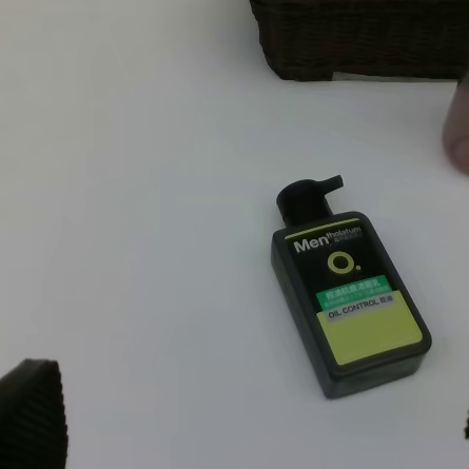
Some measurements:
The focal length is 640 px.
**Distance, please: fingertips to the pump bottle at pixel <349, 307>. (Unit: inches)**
10 in.

